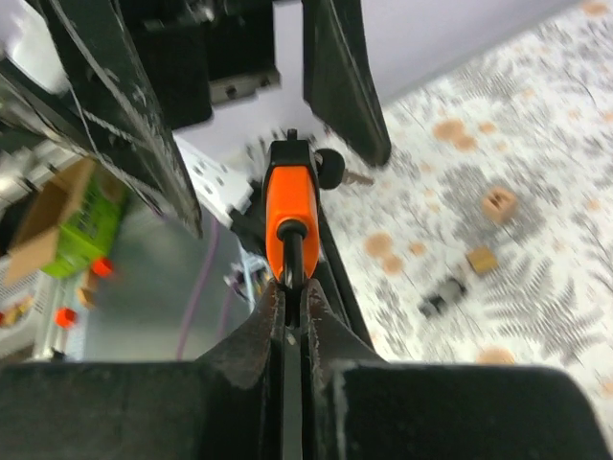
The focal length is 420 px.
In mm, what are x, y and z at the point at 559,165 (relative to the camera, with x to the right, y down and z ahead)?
(324, -83, 535)

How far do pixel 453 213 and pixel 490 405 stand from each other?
1.835 ft

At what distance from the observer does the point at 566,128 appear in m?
0.56

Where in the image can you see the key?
[334, 172]

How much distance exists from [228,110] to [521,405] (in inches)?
31.60

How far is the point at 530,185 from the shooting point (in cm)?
53.6

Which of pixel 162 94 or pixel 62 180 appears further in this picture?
pixel 62 180

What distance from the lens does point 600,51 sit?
608 mm

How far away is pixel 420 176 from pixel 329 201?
0.14 m

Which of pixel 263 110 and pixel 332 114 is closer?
pixel 332 114

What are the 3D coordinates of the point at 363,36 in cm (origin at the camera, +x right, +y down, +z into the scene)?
(2.5, -8.4, 18.1)

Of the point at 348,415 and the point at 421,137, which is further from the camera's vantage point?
the point at 421,137

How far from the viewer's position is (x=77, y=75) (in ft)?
0.54

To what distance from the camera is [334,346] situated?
0.278 ft

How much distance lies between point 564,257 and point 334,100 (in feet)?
1.31

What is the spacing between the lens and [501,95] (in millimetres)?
640

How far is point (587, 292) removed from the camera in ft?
1.44

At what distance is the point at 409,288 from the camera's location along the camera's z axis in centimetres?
52.6
